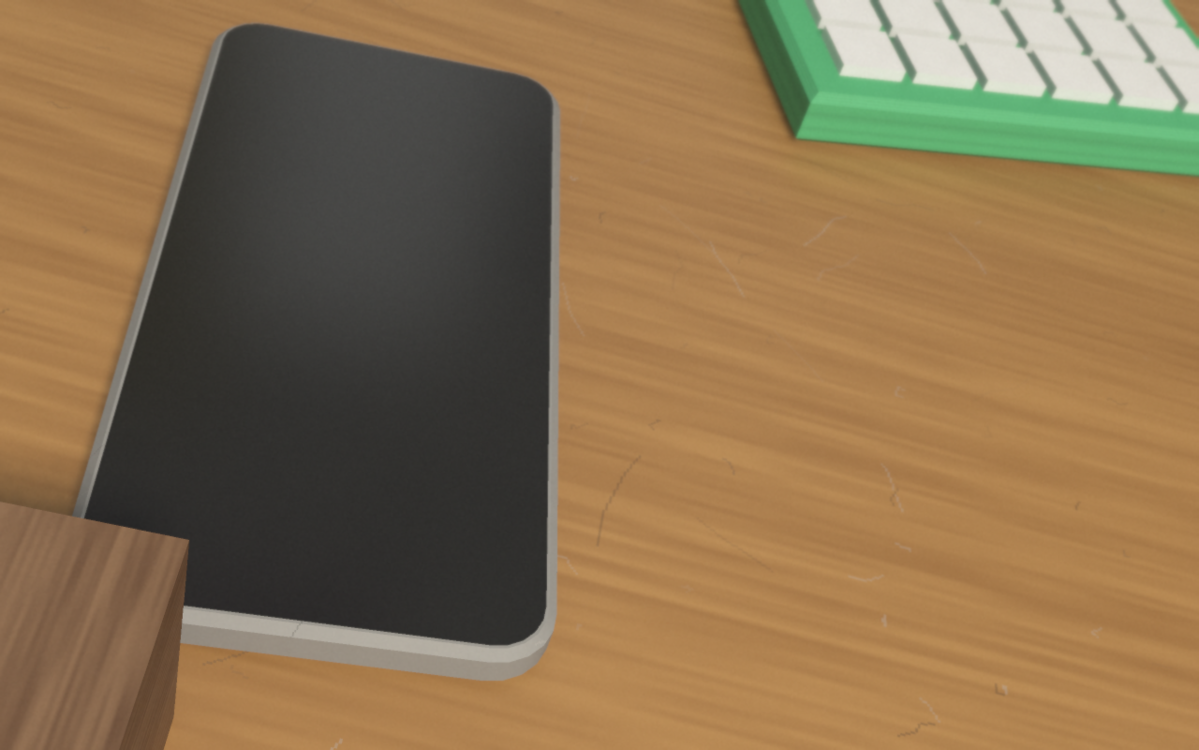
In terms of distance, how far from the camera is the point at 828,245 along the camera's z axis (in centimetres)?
32.9

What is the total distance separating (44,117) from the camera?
0.972ft

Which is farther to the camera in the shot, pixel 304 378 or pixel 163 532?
pixel 304 378

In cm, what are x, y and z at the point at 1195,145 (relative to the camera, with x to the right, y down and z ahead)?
(14.8, -5.7, 37.7)

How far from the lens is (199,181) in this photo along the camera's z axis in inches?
11.10

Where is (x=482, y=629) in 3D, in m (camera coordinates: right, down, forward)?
(-0.018, 0.038, 0.228)

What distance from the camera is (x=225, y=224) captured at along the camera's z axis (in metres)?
0.275

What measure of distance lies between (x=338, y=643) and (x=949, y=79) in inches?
8.41

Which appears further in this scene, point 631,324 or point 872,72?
point 872,72

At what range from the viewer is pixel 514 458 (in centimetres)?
25.3

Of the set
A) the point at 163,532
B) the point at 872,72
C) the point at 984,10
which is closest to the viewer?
the point at 163,532

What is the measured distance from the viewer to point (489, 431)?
0.256 m

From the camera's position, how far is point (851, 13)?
36.8 centimetres

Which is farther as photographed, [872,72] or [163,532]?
[872,72]

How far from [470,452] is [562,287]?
5.8 centimetres

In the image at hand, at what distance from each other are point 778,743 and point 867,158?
0.545 feet

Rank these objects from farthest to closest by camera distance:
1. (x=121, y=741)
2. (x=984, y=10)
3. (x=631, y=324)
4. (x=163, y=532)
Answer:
(x=984, y=10) > (x=631, y=324) > (x=163, y=532) > (x=121, y=741)

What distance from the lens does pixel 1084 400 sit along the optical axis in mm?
314

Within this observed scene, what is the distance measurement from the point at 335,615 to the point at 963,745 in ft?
0.338

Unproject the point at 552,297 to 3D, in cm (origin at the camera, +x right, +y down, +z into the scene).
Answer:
(-0.9, -1.4, 28.3)

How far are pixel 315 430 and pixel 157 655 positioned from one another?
71mm

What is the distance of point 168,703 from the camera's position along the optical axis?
20.3 centimetres

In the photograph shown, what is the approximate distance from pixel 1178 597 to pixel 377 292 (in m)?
0.158
